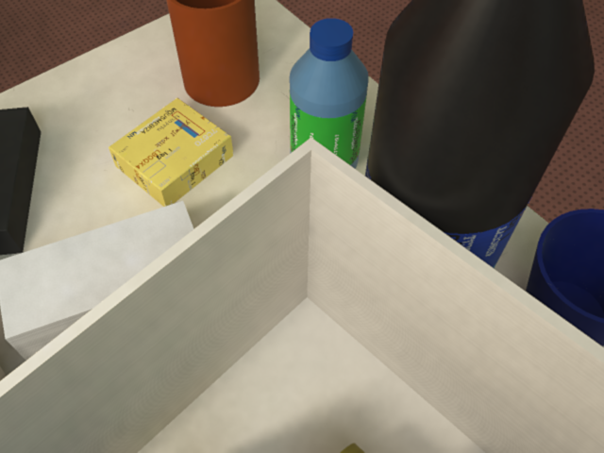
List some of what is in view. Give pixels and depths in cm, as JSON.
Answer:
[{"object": "cup", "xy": [601, 273], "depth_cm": 44.9}, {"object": "bottle", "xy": [328, 92], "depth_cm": 44.3}]

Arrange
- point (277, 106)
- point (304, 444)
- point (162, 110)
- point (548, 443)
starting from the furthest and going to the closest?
point (277, 106) → point (162, 110) → point (304, 444) → point (548, 443)

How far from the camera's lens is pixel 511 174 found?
0.275 m

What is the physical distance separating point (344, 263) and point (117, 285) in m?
0.151

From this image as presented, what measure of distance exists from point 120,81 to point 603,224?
436 mm

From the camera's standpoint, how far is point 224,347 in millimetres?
400

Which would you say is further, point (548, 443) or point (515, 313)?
point (548, 443)

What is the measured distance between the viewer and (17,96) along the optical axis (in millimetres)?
581

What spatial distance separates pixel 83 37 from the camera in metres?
1.918

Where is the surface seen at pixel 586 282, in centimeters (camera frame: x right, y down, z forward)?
(20.6, 4.1, 46.2)

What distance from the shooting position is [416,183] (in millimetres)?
292

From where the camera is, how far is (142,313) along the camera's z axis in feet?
0.967

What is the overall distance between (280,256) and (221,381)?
4.31 inches

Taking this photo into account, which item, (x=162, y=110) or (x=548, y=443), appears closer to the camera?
(x=548, y=443)

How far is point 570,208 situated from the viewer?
156.2cm

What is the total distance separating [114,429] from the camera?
1.149 feet

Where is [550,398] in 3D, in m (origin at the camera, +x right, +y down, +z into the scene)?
(0.120, 0.083, 0.306)
